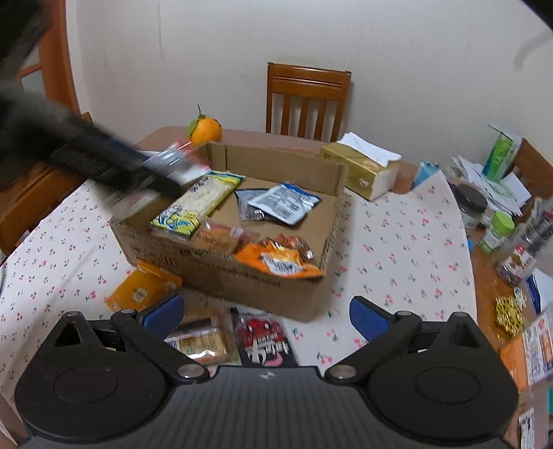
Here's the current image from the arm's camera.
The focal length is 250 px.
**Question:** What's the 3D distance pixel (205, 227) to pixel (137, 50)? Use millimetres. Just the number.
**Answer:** 1531

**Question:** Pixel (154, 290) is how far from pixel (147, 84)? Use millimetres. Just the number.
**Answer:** 1550

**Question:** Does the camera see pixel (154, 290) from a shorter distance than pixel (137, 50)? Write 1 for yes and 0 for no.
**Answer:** 1

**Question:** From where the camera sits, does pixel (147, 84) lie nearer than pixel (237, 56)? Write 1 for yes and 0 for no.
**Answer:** 0

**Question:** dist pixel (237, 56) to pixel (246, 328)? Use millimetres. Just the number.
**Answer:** 1290

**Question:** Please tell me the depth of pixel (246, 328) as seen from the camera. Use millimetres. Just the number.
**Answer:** 244

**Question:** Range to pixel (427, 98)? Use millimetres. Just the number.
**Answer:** 919

